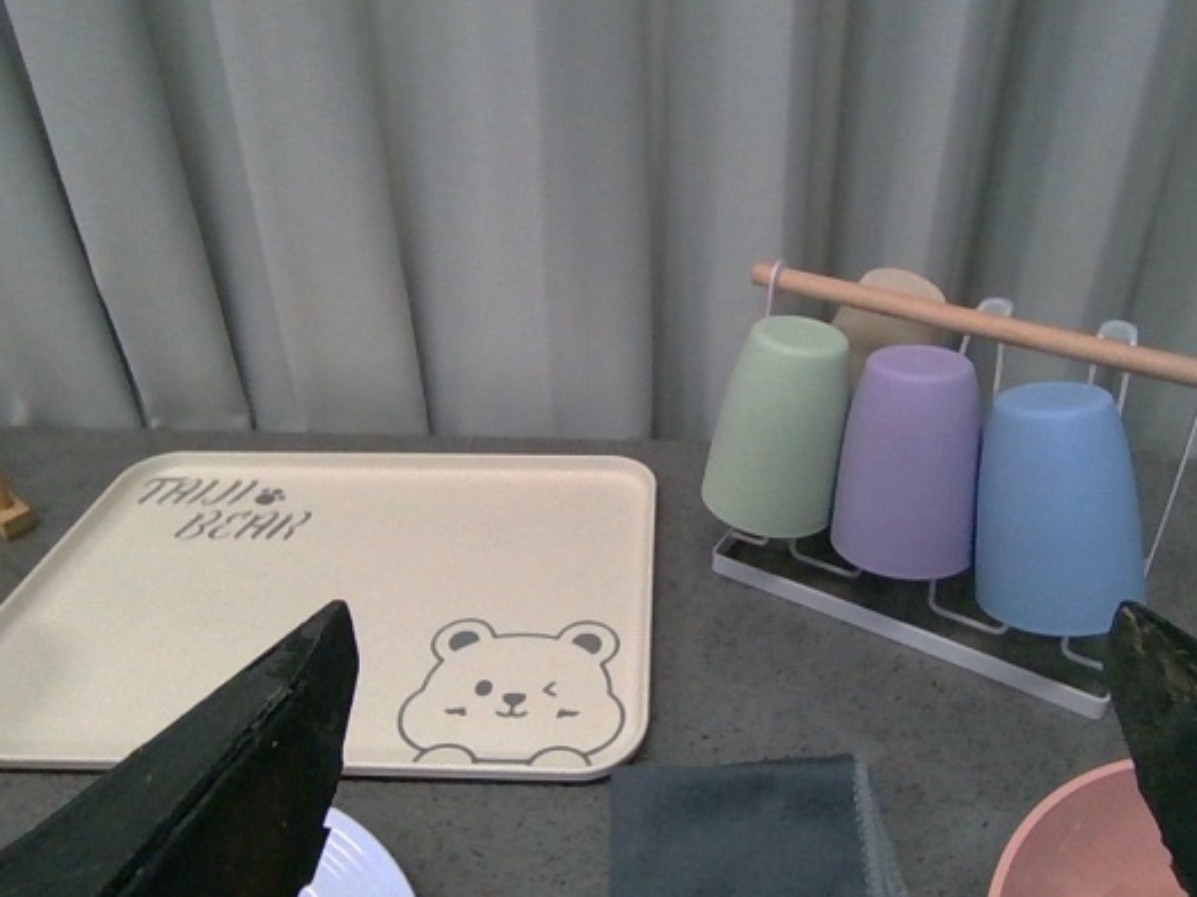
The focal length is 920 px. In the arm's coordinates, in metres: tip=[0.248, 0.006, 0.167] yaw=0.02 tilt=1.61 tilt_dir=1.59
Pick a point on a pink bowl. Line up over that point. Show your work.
Pink bowl: pixel (1056, 854)
Spot straight below the gripper: below the image
Gap right in the image ≈ 0.133 m
Gap up in the image ≈ 0.132 m
Image right, in the arm's axes = (cos(yaw), sin(yaw)) = (cos(0.02), sin(0.02)) = (1.000, 0.020)
Image up, in the arm's axes = (-sin(yaw), cos(yaw)) = (-0.020, 1.000)
Move = gap right × image right + gap up × image up = 0.133 × (1.000, 0.020) + 0.132 × (-0.020, 1.000) = (0.130, 0.135) m
Goal = tip + move = (0.248, 0.006) + (0.130, 0.135) = (0.378, 0.141) m
Length of the move = √(0.130² + 0.135²) = 0.187 m
Lined up before the move (within 0.02 m)? 0.187 ≥ 0.02, so no
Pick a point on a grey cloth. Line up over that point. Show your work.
Grey cloth: pixel (765, 856)
Spot straight below the gripper: below the image
Gap right in the image ≈ 0.039 m
Gap up in the image ≈ 0.178 m
Image right, in the arm's axes = (cos(yaw), sin(yaw)) = (cos(0.02), sin(0.02)) = (1.000, 0.020)
Image up, in the arm's axes = (-sin(yaw), cos(yaw)) = (-0.020, 1.000)
Move = gap right × image right + gap up × image up = 0.039 × (1.000, 0.020) + 0.178 × (-0.020, 1.000) = (0.035, 0.179) m
Goal = tip + move = (0.248, 0.006) + (0.035, 0.179) = (0.283, 0.185) m
Length of the move = √(0.035² + 0.179²) = 0.182 m
Lined up before the move (within 0.02 m)? 0.182 ≥ 0.02, so no
